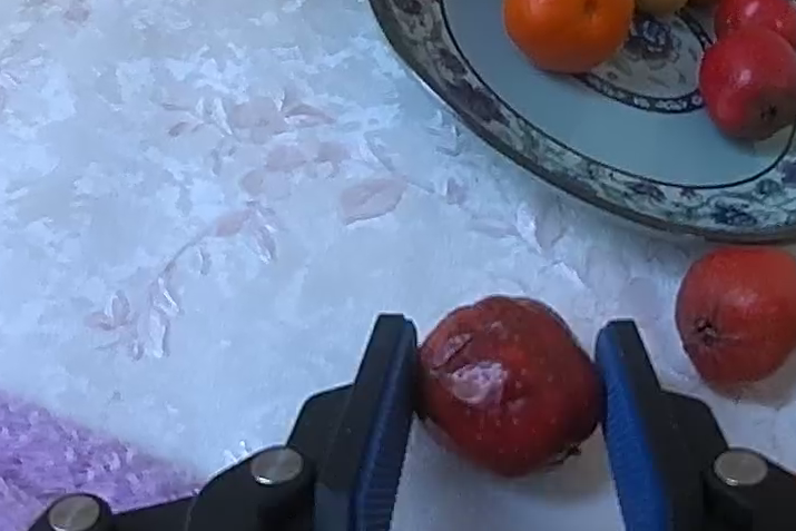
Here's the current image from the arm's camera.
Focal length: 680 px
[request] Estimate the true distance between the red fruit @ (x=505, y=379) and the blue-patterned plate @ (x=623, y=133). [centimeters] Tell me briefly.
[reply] Between the red fruit @ (x=505, y=379) and the blue-patterned plate @ (x=623, y=133), the distance is 9.6 centimeters.
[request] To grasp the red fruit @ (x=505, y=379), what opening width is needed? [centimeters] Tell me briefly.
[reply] The width of the red fruit @ (x=505, y=379) is 3.1 centimeters.
